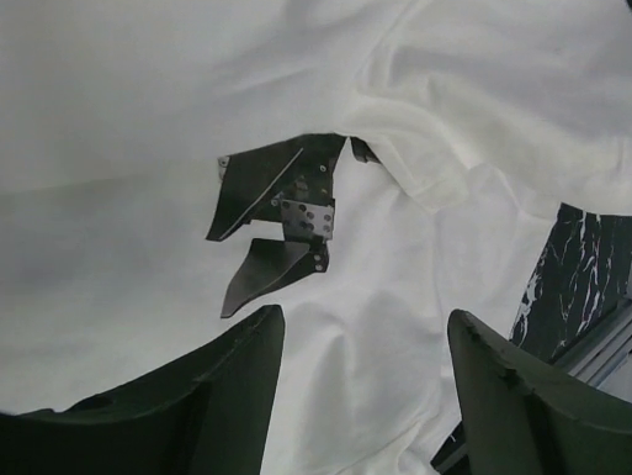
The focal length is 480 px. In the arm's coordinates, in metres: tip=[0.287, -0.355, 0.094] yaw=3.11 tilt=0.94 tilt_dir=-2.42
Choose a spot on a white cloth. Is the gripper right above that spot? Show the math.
White cloth: pixel (508, 88)
Going straight down, the gripper lands at: (247, 274)
Offset right in the picture ~ 0.119 m
Offset up in the picture ~ 0.078 m
Picture right, in the arm's axes = (cos(yaw), sin(yaw)) = (cos(3.11), sin(3.11)) = (-1.000, 0.032)
Picture up, in the arm's axes = (-sin(yaw), cos(yaw)) = (-0.032, -1.000)
Move = offset right * picture right + offset up * picture up = 0.119 * (-1.000, 0.032) + 0.078 * (-0.032, -1.000) = (-0.121, -0.074) m
New position = tip + move = (0.287, -0.355) + (-0.121, -0.074) = (0.166, -0.429) m
Length of the move = sqrt((-0.121)**2 + (-0.074)**2) = 0.142 m
Lined up (within 0.02 m)? 0.142 >= 0.02, so no
